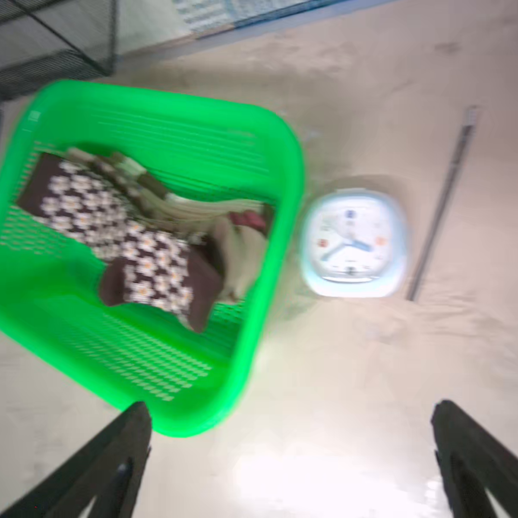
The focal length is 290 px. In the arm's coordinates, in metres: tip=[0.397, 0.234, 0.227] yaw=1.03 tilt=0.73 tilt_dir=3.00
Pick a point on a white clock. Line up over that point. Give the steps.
White clock: pixel (353, 244)
Spot straight below the gripper: (362, 353)
Gap right in the picture ≈ -0.002 m
Gap up in the picture ≈ 0.096 m
Picture right, in the arm's axes = (cos(yaw), sin(yaw)) = (cos(1.03), sin(1.03)) = (0.515, 0.857)
Picture up, in the arm's axes = (-sin(yaw), cos(yaw)) = (-0.857, 0.515)
Move = gap right · picture right + gap up · picture up = -0.002 · (0.515, 0.857) + 0.096 · (-0.857, 0.515) = (-0.083, 0.048) m
New position = tip + move = (0.397, 0.234) + (-0.083, 0.048) = (0.314, 0.282) m
Distance to move = √((-0.083)² + 0.048²) = 0.096 m
Lined up already (within 0.02 m)? 0.096 ≥ 0.02, so no
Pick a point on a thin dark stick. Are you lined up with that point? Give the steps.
Thin dark stick: pixel (442, 202)
Spot straight below the gripper: (362, 353)
Gap right in the picture ≈ 0.082 m
Gap up in the picture ≈ 0.137 m
Picture right, in the arm's axes = (cos(yaw), sin(yaw)) = (cos(1.03), sin(1.03)) = (0.515, 0.857)
Picture up, in the arm's axes = (-sin(yaw), cos(yaw)) = (-0.857, 0.515)
Move = gap right · picture right + gap up · picture up = 0.082 · (0.515, 0.857) + 0.137 · (-0.857, 0.515) = (-0.075, 0.141) m
New position = tip + move = (0.397, 0.234) + (-0.075, 0.141) = (0.322, 0.375) m
Distance to move = √((-0.075)² + 0.141²) = 0.160 m
Lined up (within 0.02 m)? 0.160 ≥ 0.02, so no
